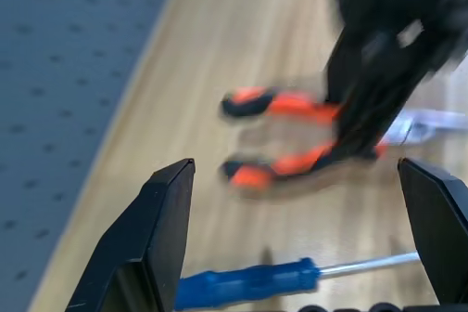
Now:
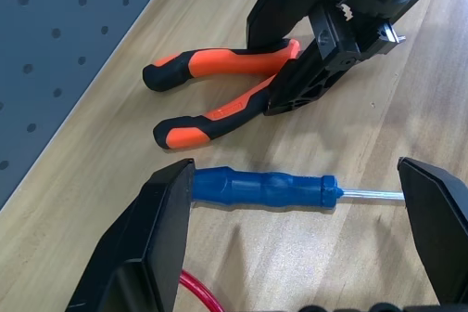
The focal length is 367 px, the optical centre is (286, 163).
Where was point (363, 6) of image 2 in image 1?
moved
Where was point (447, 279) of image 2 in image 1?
on the gripper
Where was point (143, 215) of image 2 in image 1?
on the gripper
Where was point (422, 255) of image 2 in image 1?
on the gripper
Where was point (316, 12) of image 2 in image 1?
moved
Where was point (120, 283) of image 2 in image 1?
on the gripper
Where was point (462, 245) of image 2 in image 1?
on the gripper
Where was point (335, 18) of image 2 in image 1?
moved
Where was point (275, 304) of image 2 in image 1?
out of view
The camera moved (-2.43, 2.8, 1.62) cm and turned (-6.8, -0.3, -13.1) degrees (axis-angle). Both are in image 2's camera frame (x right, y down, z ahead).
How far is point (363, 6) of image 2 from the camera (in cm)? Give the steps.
Same point in image 1: it moved, so can't triangulate
Depth by eye: about 16.4 cm
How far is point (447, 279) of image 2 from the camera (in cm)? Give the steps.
Same point in image 1: it moves with the camera, so can't triangulate
Depth by eye: about 9.4 cm
